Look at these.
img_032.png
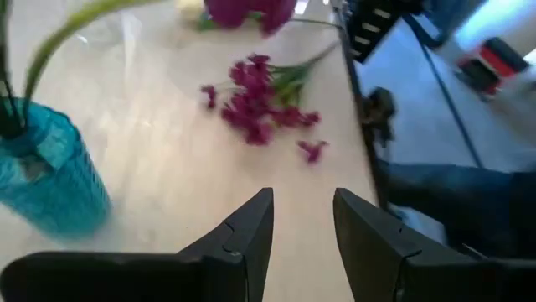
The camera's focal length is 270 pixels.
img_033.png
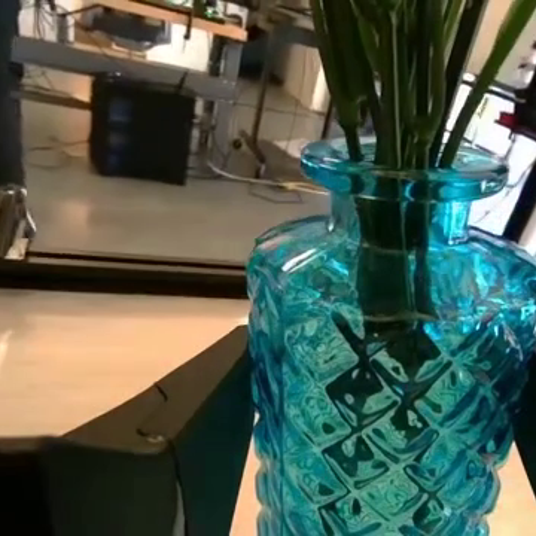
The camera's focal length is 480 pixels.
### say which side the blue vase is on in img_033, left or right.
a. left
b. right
b.

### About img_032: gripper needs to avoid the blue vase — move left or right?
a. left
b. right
b.

